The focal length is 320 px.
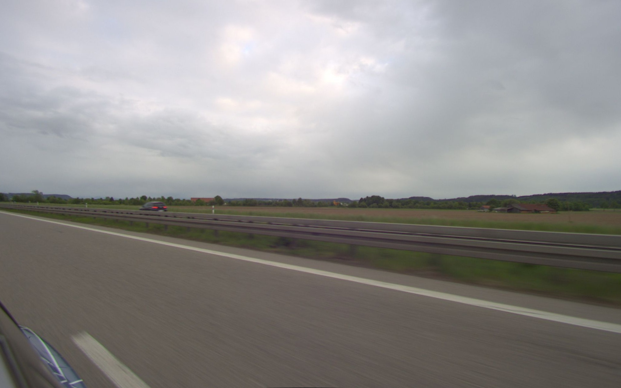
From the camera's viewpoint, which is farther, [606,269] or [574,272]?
[574,272]

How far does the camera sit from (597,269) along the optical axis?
15.6ft

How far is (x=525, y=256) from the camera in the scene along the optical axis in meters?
5.33

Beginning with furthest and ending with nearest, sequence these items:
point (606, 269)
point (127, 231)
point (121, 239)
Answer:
1. point (127, 231)
2. point (121, 239)
3. point (606, 269)

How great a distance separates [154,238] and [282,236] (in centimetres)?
630

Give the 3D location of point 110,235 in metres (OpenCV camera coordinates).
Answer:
(-8.27, 1.76, 13.70)

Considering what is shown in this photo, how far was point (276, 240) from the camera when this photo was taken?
37.1ft

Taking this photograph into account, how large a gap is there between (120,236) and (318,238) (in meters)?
9.38

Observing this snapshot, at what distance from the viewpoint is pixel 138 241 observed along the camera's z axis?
1156 cm

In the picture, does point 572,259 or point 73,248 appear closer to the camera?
point 572,259

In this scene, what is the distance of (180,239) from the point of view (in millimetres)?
12176

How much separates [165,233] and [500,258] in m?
12.1

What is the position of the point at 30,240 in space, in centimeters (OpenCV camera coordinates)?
(-1021, 173, 1198)

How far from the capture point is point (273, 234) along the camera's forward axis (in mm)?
9270

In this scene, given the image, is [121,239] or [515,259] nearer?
[515,259]

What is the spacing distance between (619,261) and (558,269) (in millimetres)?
1389

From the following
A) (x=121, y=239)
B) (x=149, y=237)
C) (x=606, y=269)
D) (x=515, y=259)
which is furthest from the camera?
(x=149, y=237)

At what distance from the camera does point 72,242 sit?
11.3 m

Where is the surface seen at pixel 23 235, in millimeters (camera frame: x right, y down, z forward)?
(-12181, 1783, 13919)

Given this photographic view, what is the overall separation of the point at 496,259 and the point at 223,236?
920 centimetres

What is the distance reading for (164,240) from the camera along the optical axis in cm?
1184

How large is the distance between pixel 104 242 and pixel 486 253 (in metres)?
12.0

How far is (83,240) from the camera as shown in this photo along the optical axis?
1193 cm
